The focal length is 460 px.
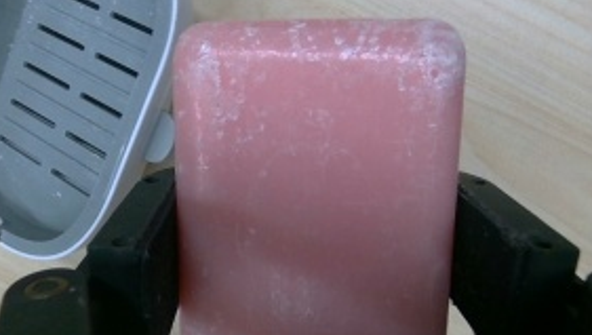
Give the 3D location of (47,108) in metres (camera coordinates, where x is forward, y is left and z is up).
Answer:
(0.181, 0.102, 0.024)

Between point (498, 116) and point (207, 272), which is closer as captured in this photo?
point (207, 272)

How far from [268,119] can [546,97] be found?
0.172 metres

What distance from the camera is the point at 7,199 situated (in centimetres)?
18.5

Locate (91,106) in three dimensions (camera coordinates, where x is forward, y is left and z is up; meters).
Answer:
(0.177, 0.081, 0.024)

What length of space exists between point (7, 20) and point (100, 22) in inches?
1.59

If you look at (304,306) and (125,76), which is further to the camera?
(125,76)

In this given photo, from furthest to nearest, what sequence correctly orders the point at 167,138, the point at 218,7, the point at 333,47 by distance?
the point at 218,7, the point at 167,138, the point at 333,47

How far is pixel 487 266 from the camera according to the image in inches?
3.13

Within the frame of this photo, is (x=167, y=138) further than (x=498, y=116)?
No

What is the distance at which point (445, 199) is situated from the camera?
80mm

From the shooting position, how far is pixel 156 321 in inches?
2.90

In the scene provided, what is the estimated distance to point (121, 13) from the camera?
0.171m

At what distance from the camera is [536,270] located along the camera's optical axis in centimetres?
7.1

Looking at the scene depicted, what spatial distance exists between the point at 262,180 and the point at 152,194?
0.073ft

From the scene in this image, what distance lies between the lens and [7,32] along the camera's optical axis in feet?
0.589

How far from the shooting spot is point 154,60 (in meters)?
0.153

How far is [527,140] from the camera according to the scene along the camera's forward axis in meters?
0.208

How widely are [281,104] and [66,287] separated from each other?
0.143ft

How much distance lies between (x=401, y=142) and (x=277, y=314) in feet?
0.125

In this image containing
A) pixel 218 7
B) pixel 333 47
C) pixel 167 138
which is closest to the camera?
pixel 333 47

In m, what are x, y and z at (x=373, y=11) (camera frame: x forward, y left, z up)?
(0.202, -0.034, 0.068)

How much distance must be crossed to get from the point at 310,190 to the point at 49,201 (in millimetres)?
147
